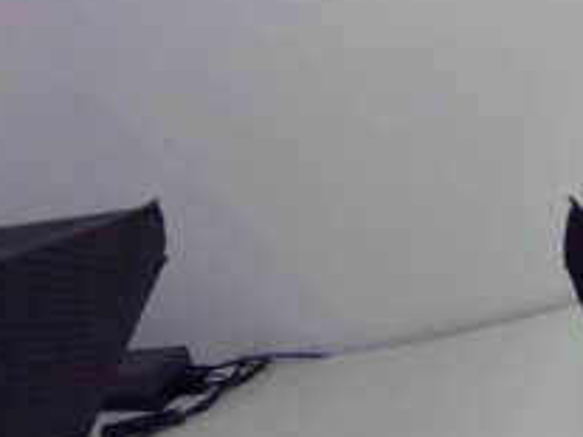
- the spot at pixel (533, 413) depth (centimetres): 53.9
- the spot at pixel (449, 164) depth from viewpoint (centimetres): 78.0
- the spot at pixel (573, 139) distance to camera (centimetres): 72.4
- less depth (the spot at pixel (246, 432) vs the spot at pixel (471, 319)): spot at pixel (246, 432)
- camera depth of the spot at pixel (105, 100) (centimetres): 91.8
- the spot at pixel (229, 322) camera depth (centimetres): 92.5
- the spot at pixel (533, 413) ↔ the spot at pixel (229, 322) distance (centimetres): 49.1
- d(the spot at pixel (449, 164), the spot at pixel (105, 100)) (centimetres): 50.7
